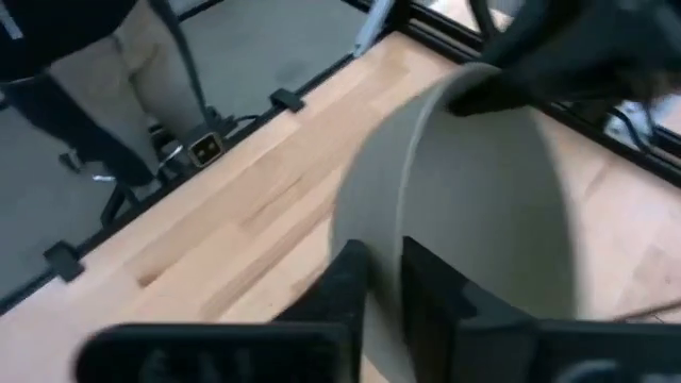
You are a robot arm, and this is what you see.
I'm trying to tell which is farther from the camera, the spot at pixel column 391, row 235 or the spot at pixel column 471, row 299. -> the spot at pixel column 391, row 235
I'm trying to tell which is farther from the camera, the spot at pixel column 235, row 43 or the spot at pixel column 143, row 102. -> the spot at pixel column 235, row 43
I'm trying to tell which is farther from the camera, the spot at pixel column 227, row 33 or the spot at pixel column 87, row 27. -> the spot at pixel column 227, row 33
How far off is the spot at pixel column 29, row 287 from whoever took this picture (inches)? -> Its depth is about 16.2 inches.
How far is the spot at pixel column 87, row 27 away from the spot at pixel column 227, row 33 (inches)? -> ~52.4 inches
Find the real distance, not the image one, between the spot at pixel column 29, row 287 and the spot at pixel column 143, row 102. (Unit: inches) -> About 17.2 inches.
